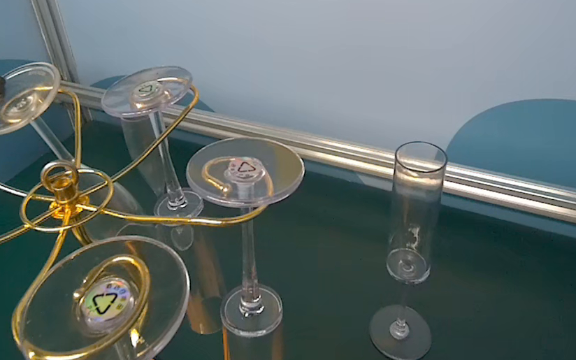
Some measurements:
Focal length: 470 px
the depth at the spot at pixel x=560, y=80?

approx. 24in

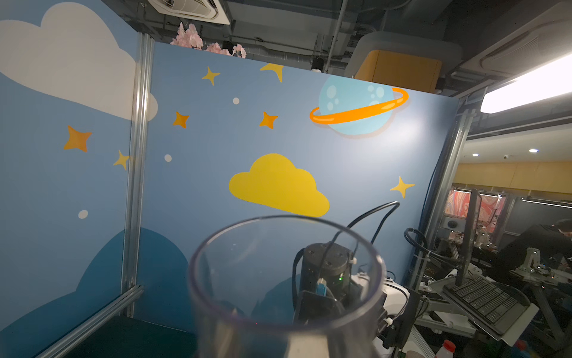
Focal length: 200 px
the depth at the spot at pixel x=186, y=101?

approx. 27in

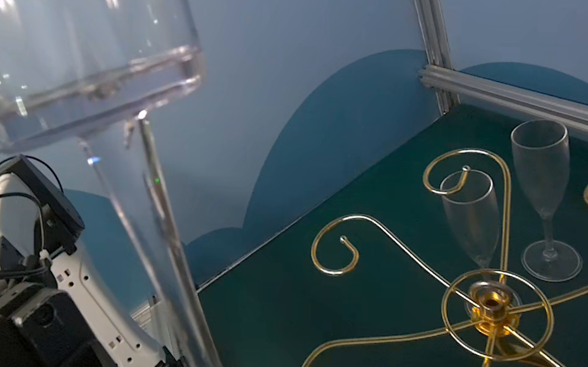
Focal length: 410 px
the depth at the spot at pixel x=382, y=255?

approx. 29in

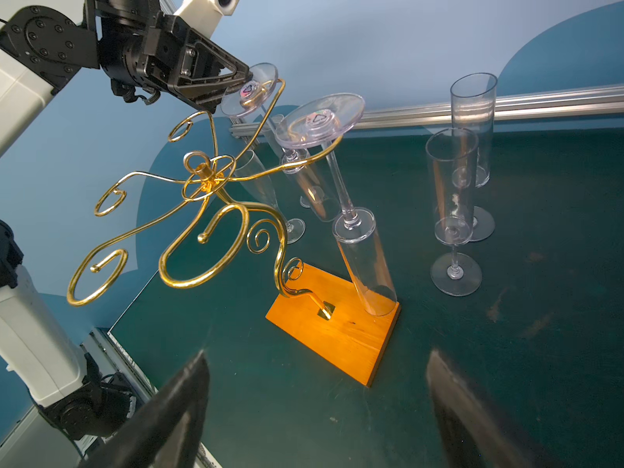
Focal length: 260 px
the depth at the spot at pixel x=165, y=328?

approx. 24in

